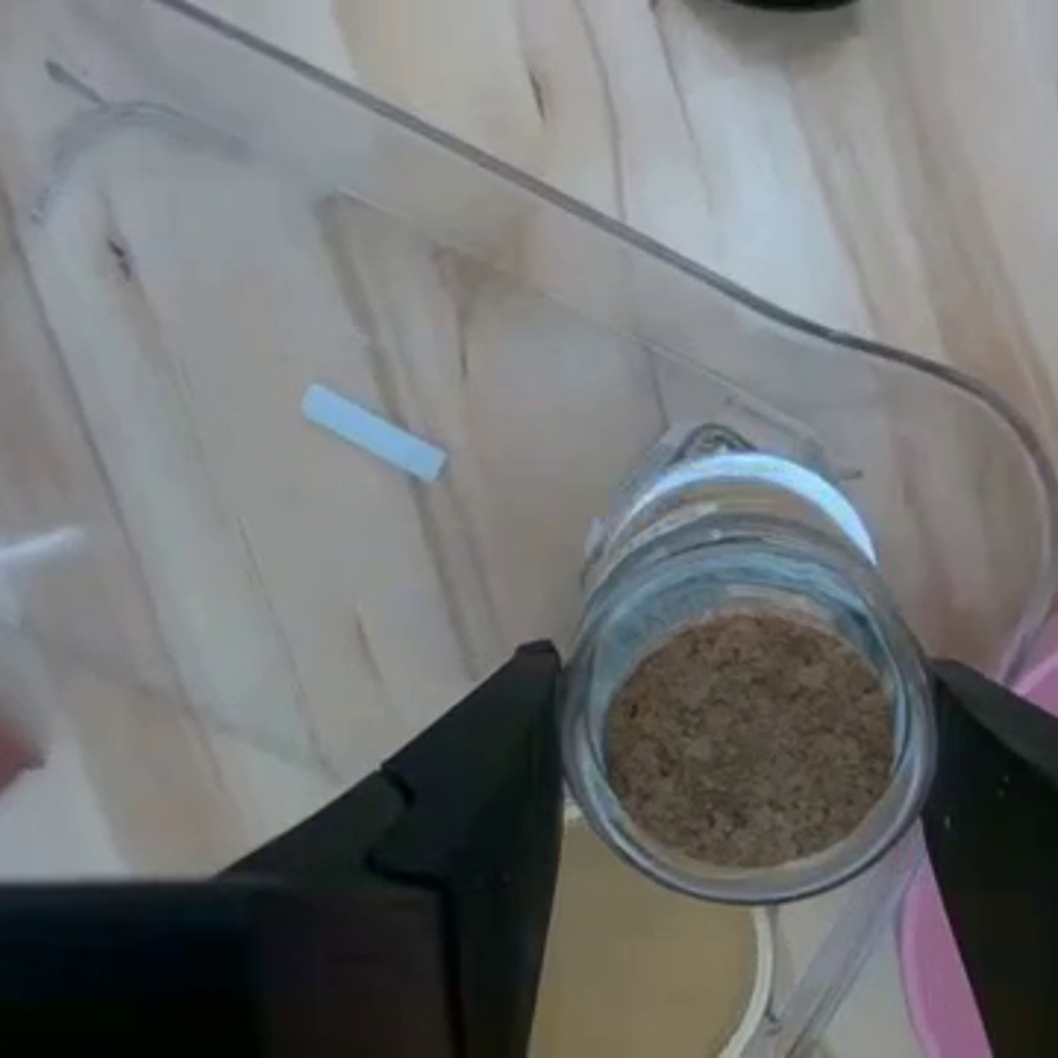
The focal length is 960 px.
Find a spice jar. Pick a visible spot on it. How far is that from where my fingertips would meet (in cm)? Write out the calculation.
Where the fingertips would meet: at (749, 698), depth ≈ 10.9 cm
Spice jar: at (730, 542), depth ≈ 10.9 cm
Forward = object depth − fingertip depth = 10.9 − 10.9 = 0.0 cm
Right of the fingertips ≈ -0.2 cm
Down from the fingertips ≈ -1.8 cm
Straight-line distance = √(forward² + right² + down²) = √(0.0² + (-0.2)² + (-1.8)²) = 1.8 cm
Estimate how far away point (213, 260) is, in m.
0.25
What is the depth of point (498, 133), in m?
0.25
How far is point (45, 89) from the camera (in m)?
0.25
